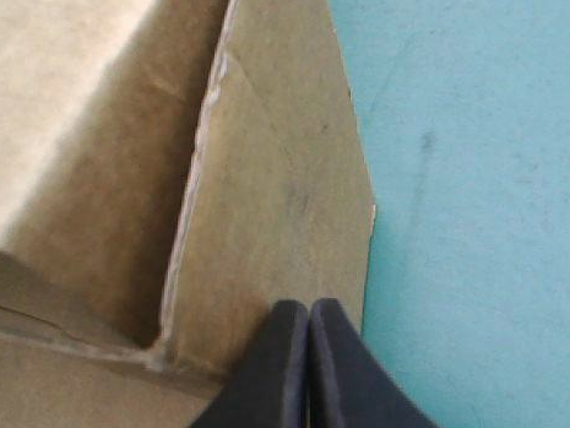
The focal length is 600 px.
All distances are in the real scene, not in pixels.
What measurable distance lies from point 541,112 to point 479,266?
0.256ft

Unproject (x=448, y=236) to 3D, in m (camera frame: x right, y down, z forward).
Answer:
(0.071, 0.010, 0.265)

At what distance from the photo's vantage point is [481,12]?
0.296m

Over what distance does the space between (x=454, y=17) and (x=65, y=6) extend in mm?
254

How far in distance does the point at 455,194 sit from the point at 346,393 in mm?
199

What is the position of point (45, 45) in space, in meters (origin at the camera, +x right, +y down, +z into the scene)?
(-0.031, -0.022, 0.079)

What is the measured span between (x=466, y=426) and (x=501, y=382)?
0.022m

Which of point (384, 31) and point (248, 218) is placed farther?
point (384, 31)

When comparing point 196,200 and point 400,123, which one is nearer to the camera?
point 196,200

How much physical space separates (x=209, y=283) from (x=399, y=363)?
174 millimetres

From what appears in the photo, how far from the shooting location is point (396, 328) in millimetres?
257

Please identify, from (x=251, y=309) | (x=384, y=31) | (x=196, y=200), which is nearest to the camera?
(x=196, y=200)

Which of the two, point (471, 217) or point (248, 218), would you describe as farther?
point (471, 217)

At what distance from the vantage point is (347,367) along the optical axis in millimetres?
93

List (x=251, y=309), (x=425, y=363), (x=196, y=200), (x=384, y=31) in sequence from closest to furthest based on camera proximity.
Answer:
(x=196, y=200), (x=251, y=309), (x=425, y=363), (x=384, y=31)

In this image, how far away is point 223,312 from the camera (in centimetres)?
10.3

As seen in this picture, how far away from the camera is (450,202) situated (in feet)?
0.883

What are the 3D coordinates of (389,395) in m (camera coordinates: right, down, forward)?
(0.014, 0.025, 0.085)

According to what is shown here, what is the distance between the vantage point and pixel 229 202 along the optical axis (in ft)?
0.335

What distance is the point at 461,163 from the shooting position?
0.898 ft

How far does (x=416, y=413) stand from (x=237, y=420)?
2.3cm

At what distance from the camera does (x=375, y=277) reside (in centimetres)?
26.6

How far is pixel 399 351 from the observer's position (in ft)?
0.834
